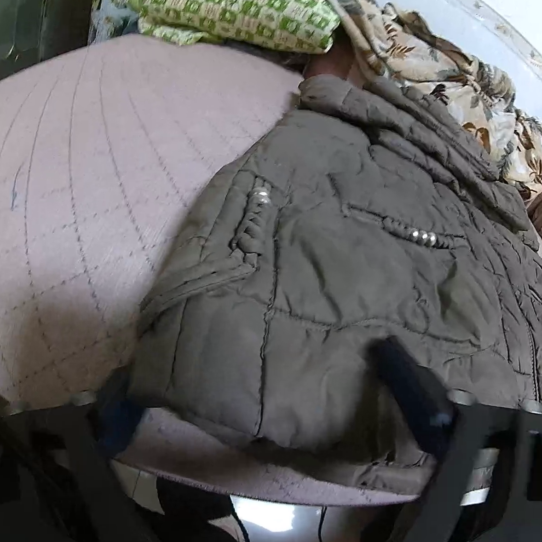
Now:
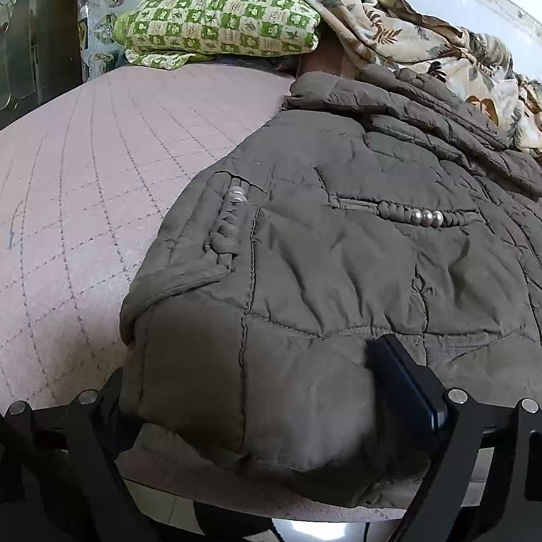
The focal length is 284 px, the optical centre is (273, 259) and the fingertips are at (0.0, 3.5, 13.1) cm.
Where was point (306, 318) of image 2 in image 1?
[322, 311]
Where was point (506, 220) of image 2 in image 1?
[488, 249]
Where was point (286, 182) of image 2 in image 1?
[304, 187]
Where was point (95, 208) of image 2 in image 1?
[109, 178]
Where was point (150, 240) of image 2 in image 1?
[171, 222]
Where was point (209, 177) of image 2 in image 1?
[234, 175]
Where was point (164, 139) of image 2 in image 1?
[178, 117]
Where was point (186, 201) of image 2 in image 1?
[212, 198]
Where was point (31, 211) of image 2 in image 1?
[37, 172]
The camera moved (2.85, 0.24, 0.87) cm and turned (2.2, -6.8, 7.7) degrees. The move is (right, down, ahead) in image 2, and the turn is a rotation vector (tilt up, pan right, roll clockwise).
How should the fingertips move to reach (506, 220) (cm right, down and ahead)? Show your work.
Same point in image 1: (488, 249)
Lens distortion: too large to triangulate
Estimated depth ≈ 18.9 cm
Right of the camera ≈ 20.8 cm
Down from the camera ≈ -3.4 cm
Offset = (right, down, depth) − fingertips = (20.8, -3.4, 18.9) − (0.0, 3.5, 13.1) = (20.8, -6.9, 5.8) cm
Is that point where the fingertips would close? no
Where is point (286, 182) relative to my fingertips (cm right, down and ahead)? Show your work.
Same point in image 1: (304, 187)
Lens distortion: small
Corrected for the turn = (304, 187) rotated by (-2.2, 6.8, -7.7) degrees = (329, 191)
Parallax in x = 329 − 286 = 43 px
Pixels from centre = 329 − 273 = 56 px
Depth = (focal length × move right − pixels from centre × move ahead) ÷ parallax = (284 × 2.85 − 56 × 0.87) ÷ 43 = (809.4 − 48.72) ÷ 43 = 760.68 ÷ 43 = 17.7 cm
Right of the camera = (x − centre x) × depth ÷ focal length = (286 − 273) × 17.7 ÷ 284 = 0.8 cm
Down from the camera = (y − centre y) × depth ÷ focal length = (182 − 259) × 17.7 ÷ 284 = -4.8 cm
Offset = (right, down, depth) − fingertips = (0.8, -4.8, 17.7) − (0.0, 3.5, 13.1) = (0.8, -8.3, 4.6) cm
Is that point where the fingertips would close? no
